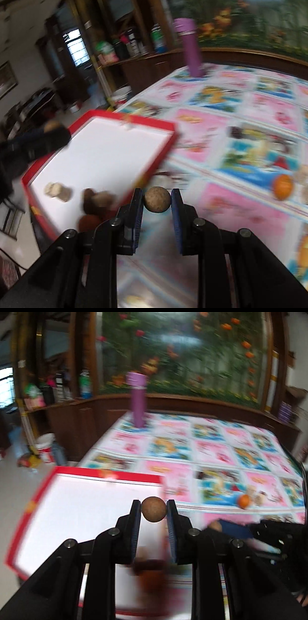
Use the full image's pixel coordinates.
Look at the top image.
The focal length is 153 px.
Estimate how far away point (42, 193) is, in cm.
23.7
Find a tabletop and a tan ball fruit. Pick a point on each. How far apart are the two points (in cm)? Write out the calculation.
Tabletop: pixel (245, 124), depth ≈ 24.7 cm
Tan ball fruit: pixel (156, 199), depth ≈ 11.0 cm
Gap across the image ≈ 18.8 cm
Depth gap = 24.7 - 11.0 = 13.7 cm
Distance = √(gap across the image² + depth gap²) = √(18.8² + 13.7²) = 23.3 cm
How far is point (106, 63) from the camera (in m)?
1.669
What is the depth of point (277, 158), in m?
0.180
